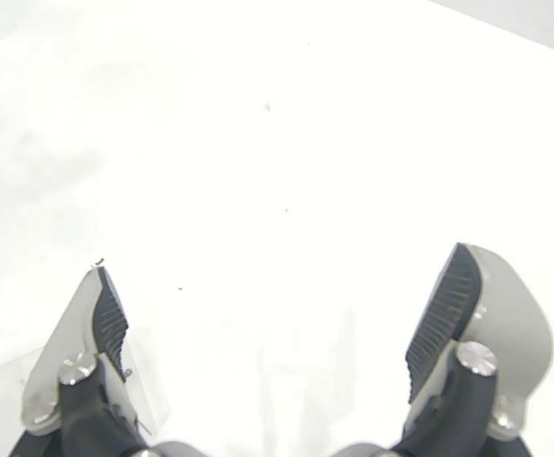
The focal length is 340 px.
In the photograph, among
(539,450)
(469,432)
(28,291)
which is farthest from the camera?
(28,291)

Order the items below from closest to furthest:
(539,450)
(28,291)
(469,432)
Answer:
1. (469,432)
2. (539,450)
3. (28,291)

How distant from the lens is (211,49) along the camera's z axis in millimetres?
355

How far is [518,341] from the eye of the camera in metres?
0.08

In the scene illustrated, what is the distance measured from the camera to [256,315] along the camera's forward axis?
0.27 m

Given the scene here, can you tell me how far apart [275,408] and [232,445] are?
1.56 inches

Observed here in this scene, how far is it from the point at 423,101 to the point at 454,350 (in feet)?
0.99

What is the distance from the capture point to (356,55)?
1.127ft

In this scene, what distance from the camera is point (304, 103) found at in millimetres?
328

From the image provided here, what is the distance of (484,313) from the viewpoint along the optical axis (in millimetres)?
79

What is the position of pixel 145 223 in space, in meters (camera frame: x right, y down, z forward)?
(-0.117, -0.003, 0.295)

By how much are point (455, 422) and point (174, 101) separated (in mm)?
344

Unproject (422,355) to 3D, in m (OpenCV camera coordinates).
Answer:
(0.040, 0.035, 0.090)

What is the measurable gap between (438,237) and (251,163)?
0.17 meters

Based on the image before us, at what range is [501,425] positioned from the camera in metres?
0.07

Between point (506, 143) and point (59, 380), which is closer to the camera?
point (59, 380)

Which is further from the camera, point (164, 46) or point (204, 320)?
point (164, 46)

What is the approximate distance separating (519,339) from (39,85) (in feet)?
1.45

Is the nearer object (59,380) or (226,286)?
(59,380)

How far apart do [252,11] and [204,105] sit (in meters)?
0.13

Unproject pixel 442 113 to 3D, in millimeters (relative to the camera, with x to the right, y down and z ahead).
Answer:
(153, -105, 317)

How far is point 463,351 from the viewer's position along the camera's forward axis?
7.4 centimetres

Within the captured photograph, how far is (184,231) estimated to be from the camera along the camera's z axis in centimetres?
29.1
